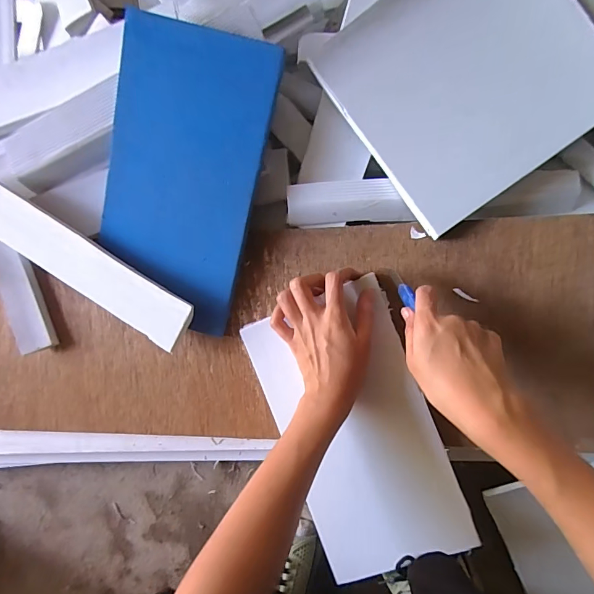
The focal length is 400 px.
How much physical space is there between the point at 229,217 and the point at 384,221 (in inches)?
6.33

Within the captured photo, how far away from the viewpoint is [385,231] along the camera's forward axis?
411 millimetres

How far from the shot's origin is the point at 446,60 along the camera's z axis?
15.84 inches

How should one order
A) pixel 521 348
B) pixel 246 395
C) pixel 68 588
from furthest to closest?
1. pixel 68 588
2. pixel 246 395
3. pixel 521 348

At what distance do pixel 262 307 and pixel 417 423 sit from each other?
0.198m

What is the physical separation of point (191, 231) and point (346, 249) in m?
0.163

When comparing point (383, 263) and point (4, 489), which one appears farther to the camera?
point (4, 489)

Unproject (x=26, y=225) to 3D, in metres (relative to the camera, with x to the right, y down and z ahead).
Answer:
(-0.290, -0.075, 0.441)

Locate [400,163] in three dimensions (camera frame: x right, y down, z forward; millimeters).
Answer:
(102, -131, 402)

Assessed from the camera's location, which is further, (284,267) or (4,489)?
(4,489)

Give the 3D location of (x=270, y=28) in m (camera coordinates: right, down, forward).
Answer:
(-0.027, -0.271, 0.425)

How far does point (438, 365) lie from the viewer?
11.98 inches

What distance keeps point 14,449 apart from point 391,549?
463 millimetres

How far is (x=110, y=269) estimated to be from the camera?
0.421 m

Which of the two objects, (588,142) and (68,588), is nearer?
(588,142)

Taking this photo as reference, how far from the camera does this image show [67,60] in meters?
0.448

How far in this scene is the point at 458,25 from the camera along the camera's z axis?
39.6 cm

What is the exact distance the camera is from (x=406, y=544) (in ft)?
1.262

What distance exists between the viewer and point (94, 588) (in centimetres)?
54.1

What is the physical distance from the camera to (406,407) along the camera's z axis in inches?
15.32

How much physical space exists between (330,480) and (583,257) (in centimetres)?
32.9

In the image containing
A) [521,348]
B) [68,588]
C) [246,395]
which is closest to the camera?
[521,348]

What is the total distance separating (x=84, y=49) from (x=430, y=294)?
0.439 m
